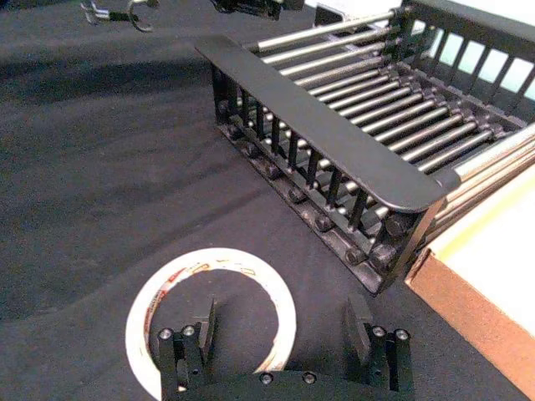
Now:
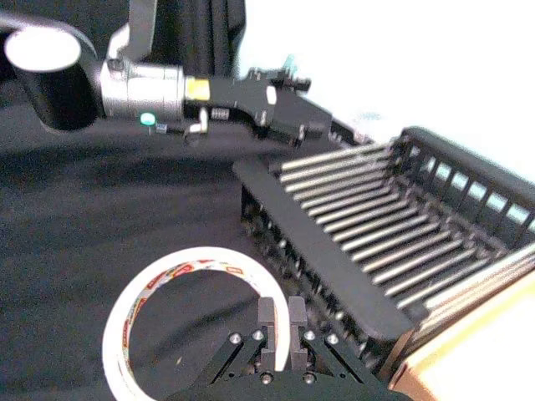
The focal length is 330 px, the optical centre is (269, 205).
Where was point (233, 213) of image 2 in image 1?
[206, 118]
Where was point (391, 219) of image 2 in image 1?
[393, 107]
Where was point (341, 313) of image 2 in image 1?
[344, 208]
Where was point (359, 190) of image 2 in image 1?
[354, 80]
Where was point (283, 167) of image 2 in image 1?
[261, 45]
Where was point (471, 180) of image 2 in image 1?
[487, 49]
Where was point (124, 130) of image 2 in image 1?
[70, 41]
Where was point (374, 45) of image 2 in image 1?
out of view
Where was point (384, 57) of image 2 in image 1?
out of view
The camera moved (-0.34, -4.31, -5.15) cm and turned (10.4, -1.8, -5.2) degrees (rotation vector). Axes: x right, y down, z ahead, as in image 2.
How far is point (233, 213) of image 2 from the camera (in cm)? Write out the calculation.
Match in image 1: (206, 118)
Lens distortion: small
Corrected for the turn = (206, 118) rotated by (-10.4, 1.8, 5.2) degrees = (224, 175)
Disparity in y = 175 − 213 = -38 px
Pixels from centre = 175 − 205 = -30 px
Depth = (focal length × move down − pixels from centre × move ahead) ÷ disparity = (330 × (-4.31) − (-30) × (-5.15)) ÷ (-38) = (-1422.3 − 154.5) ÷ (-38) = -1576.8 ÷ (-38) = 41.5 cm
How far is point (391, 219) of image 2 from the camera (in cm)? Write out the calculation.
Match in image 1: (393, 107)
Lens distortion: small
Corrected for the turn = (393, 107) rotated by (-10.4, 1.8, 5.2) degrees = (406, 180)
Disparity in y = 180 − 219 = -39 px
Pixels from centre = 180 − 205 = -25 px
Depth = (focal length × move down − pixels from centre × move ahead) ÷ disparity = (330 × (-4.31) − (-25) × (-5.15)) ÷ (-39) = (-1422.3 − 128.75) ÷ (-39) = -1551.05 ÷ (-39) = 39.8 cm
